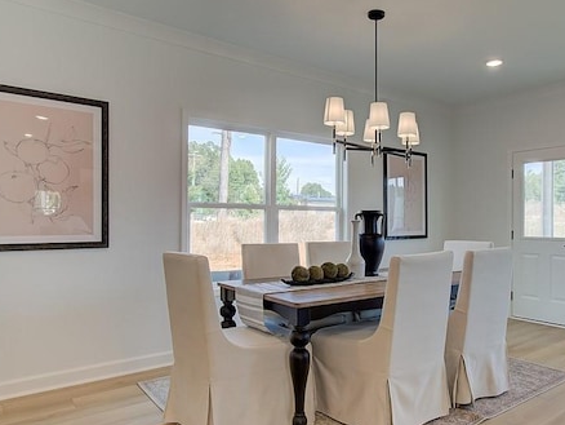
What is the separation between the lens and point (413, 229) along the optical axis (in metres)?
5.42

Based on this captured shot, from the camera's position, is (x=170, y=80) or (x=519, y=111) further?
(x=519, y=111)

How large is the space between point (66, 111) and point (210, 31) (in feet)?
4.11

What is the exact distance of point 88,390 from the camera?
3215mm

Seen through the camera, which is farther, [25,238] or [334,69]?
[334,69]

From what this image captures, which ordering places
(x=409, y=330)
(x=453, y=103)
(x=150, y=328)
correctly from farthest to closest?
1. (x=453, y=103)
2. (x=150, y=328)
3. (x=409, y=330)

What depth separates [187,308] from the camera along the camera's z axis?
2337 millimetres

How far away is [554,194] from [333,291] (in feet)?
11.5

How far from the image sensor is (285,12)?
3.32 m

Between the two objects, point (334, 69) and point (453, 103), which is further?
point (453, 103)

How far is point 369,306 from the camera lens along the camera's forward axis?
2.62 metres

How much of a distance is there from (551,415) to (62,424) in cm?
285

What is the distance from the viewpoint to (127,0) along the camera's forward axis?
129 inches

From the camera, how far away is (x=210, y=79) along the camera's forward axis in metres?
3.97

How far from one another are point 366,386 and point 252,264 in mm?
1348

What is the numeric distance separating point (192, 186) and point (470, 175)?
143 inches

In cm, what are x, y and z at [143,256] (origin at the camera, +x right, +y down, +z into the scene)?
(-106, 34, 365)

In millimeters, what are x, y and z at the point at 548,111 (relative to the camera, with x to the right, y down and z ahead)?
(2986, -1130, 4816)

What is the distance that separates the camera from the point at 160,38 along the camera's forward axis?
12.1 feet

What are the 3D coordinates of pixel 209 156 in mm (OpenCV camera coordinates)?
(-619, -479, 4045)

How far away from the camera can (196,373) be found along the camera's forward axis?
7.76 feet

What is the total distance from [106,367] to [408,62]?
3.66 m

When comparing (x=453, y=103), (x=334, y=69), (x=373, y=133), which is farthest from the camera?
(x=453, y=103)
